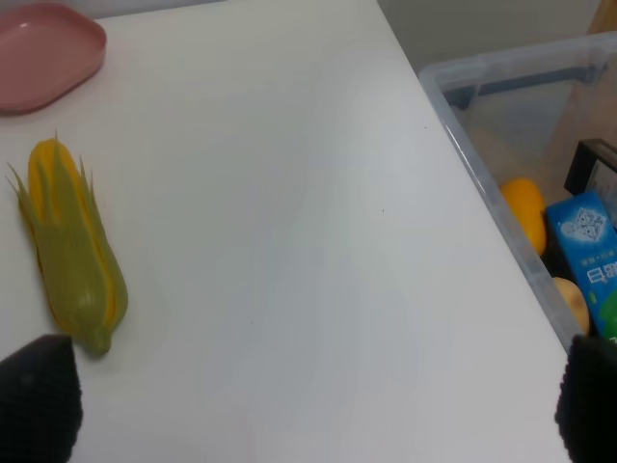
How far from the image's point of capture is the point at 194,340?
0.399 m

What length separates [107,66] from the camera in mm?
572

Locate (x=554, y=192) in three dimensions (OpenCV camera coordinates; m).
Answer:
(0.323, -0.055, 0.761)

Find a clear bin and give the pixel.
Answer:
[540, 174]

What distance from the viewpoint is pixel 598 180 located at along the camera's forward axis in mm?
701

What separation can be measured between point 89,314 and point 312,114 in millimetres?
268

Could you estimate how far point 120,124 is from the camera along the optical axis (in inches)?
20.60

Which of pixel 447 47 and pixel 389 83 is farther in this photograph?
pixel 447 47

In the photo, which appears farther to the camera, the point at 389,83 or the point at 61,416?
the point at 389,83

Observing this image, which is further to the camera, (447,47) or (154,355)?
(447,47)

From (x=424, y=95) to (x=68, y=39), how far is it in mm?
351

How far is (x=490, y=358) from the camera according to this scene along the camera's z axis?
1.279ft

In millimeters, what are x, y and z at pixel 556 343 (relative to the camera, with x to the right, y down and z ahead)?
(169, 73, 396)

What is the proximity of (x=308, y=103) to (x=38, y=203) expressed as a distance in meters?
0.247

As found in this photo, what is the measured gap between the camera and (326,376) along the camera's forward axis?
0.383 m

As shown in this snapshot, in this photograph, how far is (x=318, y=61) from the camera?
57.8 cm

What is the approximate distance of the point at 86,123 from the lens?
20.63 inches

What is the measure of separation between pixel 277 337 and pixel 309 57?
307 mm
